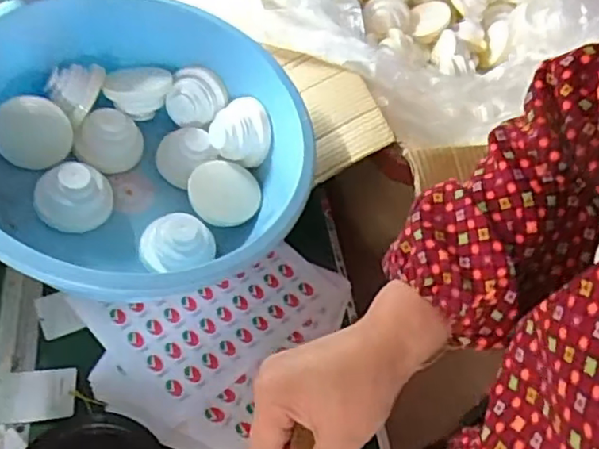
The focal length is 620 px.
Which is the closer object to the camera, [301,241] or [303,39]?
[301,241]

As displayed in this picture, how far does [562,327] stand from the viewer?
295 mm

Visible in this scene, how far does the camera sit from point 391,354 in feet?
1.281

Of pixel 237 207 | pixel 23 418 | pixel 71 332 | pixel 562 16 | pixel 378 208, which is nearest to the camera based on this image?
pixel 23 418

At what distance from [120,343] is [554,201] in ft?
1.407

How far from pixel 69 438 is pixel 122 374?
0.079m

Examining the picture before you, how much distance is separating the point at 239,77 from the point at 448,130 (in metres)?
0.285

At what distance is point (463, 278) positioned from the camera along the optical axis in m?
0.377

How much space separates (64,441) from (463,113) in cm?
59.2

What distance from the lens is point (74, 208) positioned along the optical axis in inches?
24.97

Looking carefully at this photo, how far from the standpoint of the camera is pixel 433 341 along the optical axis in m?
0.394

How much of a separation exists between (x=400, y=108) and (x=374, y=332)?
448 mm

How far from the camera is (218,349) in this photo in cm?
62.7

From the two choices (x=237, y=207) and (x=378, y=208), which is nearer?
(x=237, y=207)

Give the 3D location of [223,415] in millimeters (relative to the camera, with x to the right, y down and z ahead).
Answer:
(-72, 180, 585)

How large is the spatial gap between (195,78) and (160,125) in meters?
0.070

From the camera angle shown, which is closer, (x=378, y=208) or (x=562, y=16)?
(x=378, y=208)

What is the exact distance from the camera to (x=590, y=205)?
0.383 meters

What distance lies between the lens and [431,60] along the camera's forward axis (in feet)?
3.640

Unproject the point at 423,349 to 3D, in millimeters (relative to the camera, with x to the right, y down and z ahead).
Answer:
(77, 78, 392)

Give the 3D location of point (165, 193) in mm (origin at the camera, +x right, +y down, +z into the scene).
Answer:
(-158, -37, 721)

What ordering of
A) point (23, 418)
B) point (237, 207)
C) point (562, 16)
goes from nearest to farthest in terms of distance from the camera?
point (23, 418), point (237, 207), point (562, 16)

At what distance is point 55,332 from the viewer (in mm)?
620
